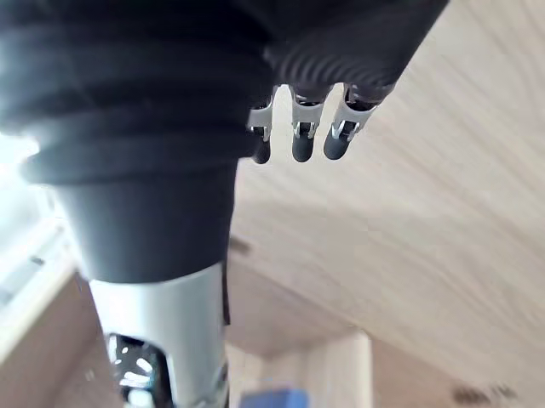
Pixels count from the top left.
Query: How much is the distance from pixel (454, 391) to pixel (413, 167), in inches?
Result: ~18.0 inches
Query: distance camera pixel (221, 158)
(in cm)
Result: The camera is 5.7 centimeters from pixel (221, 158).
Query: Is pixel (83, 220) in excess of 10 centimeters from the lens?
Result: no
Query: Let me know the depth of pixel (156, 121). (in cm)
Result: 4.8 centimeters or so.
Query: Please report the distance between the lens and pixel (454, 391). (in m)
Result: Around 0.462 meters.
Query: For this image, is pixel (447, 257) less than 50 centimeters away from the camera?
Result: yes
